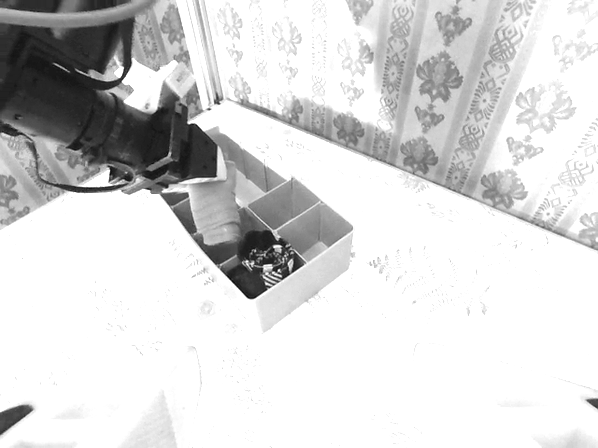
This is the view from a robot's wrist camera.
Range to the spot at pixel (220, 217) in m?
0.390

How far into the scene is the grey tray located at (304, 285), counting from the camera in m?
0.425

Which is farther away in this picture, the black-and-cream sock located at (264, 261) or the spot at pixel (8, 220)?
spot at pixel (8, 220)

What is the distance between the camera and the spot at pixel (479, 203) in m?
0.596

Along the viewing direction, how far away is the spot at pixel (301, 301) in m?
0.447

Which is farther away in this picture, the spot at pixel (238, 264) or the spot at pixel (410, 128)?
spot at pixel (410, 128)

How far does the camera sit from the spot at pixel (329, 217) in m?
0.464

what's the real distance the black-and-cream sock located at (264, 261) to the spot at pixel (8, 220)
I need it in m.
0.536

